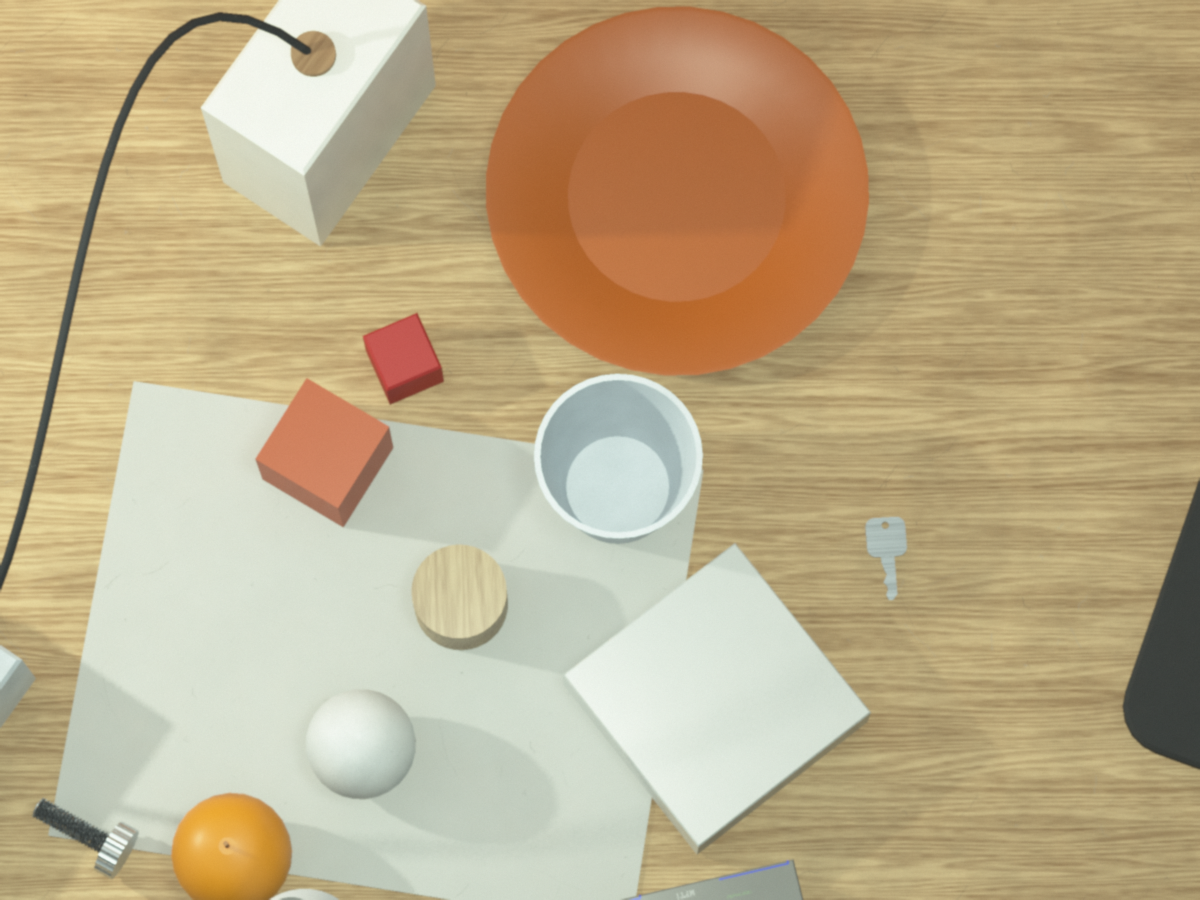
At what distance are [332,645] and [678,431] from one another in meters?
0.215

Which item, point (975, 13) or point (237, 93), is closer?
point (237, 93)

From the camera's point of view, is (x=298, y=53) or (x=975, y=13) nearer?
(x=298, y=53)

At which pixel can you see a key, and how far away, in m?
(887, 547), 2.293 m

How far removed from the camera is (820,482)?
230.4cm

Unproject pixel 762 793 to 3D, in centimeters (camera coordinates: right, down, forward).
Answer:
(8.3, 17.6, 223.3)

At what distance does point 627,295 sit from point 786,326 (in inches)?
3.43

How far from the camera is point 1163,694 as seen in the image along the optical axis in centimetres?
226.9

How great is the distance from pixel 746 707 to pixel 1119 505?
0.232m

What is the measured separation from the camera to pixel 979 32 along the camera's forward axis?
7.740ft

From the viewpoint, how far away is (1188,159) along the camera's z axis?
234.3 cm

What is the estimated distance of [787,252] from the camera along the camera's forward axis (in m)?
2.324

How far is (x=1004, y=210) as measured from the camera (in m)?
2.337

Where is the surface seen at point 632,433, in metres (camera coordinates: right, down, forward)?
(0.017, -0.009, 2.297)

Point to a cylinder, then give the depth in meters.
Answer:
(460, 597), 2.252 meters

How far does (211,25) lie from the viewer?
2.360m

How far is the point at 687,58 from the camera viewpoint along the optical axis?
2345 mm

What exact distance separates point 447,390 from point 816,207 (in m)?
0.220
